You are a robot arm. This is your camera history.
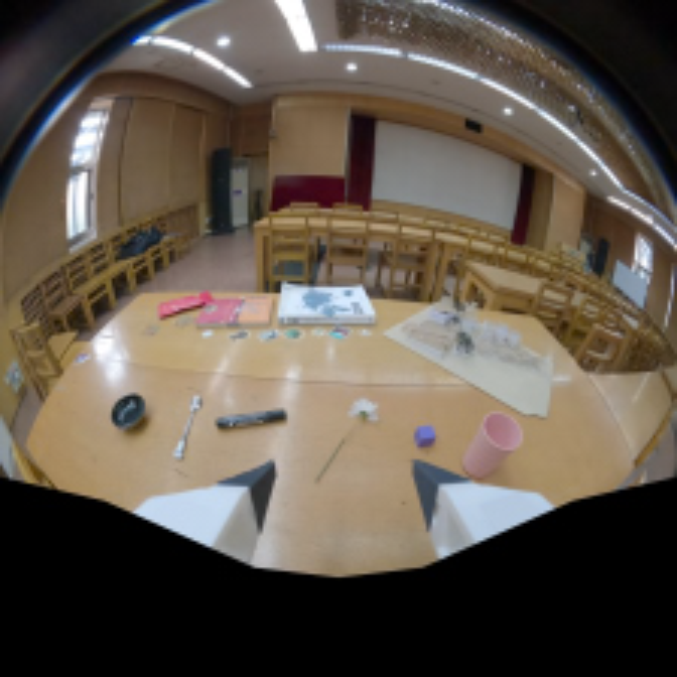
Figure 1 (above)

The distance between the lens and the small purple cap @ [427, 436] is 43 cm.
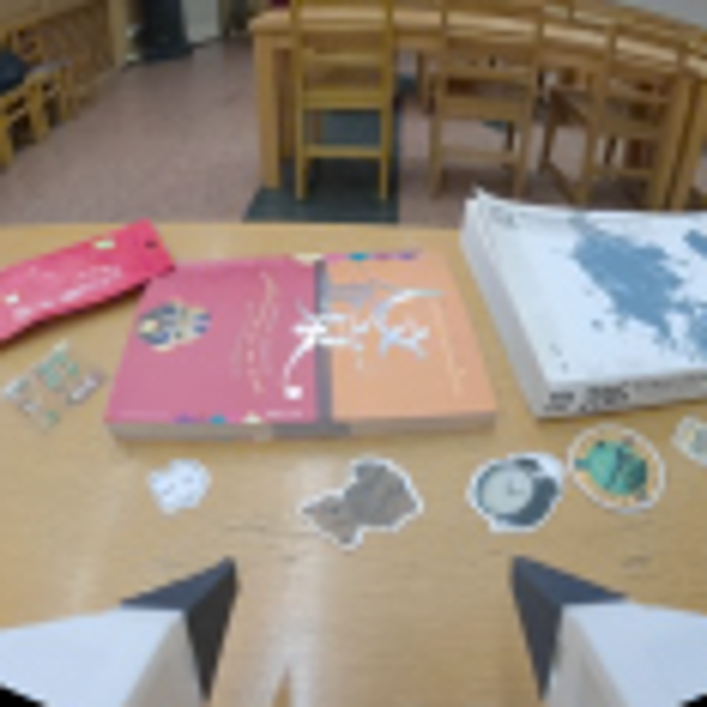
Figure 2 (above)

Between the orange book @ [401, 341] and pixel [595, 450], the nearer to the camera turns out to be pixel [595, 450].
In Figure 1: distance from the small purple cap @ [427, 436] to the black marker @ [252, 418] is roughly 31 cm
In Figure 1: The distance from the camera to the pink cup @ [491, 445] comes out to 33 cm.
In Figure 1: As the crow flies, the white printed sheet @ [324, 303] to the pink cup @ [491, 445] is 61 cm.
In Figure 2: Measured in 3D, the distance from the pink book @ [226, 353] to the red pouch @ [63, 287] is 18 cm.
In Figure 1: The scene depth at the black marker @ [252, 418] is 45 cm.
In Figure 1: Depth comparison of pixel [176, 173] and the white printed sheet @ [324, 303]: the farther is pixel [176, 173].
